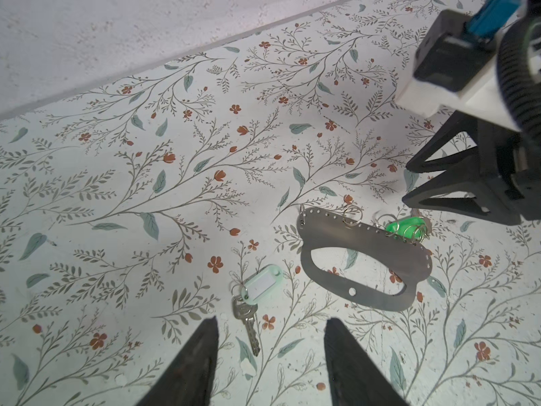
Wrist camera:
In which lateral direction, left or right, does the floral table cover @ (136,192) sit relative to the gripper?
Left

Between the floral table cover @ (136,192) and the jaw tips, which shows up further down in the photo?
The jaw tips

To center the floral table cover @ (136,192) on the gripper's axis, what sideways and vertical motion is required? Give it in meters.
0.165 m left, then 0.031 m down

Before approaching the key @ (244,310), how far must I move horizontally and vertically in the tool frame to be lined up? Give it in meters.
0.025 m left, then 0.109 m down

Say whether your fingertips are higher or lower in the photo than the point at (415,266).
Lower

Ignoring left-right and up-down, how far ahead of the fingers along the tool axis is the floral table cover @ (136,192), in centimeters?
20.0 cm

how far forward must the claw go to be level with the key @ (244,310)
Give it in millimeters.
99 mm

